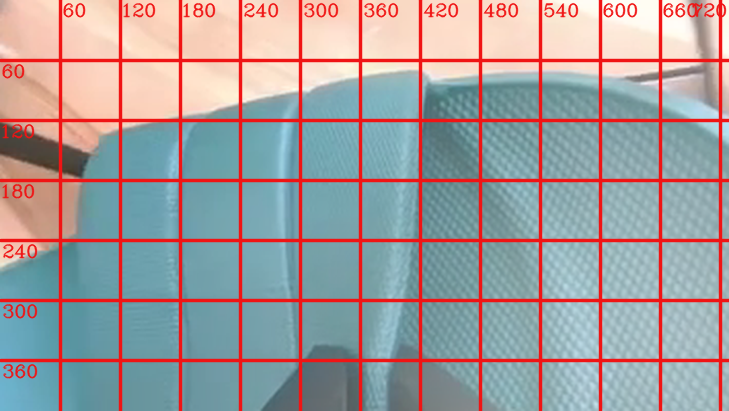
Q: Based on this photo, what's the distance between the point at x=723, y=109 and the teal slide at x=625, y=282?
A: approx 4.1 inches
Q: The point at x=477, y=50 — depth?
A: 8.8 inches or so.
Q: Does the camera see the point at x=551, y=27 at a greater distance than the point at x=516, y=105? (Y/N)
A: Y
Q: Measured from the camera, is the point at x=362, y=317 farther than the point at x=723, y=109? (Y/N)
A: N
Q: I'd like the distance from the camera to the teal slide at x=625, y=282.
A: It's roughly 4.0 inches from the lens.
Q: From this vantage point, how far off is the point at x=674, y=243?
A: The point at x=674, y=243 sits about 3.9 inches away.
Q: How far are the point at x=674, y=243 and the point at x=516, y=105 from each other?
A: Somewhere around 1.3 inches.
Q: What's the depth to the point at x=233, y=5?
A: The depth is 11.5 inches.
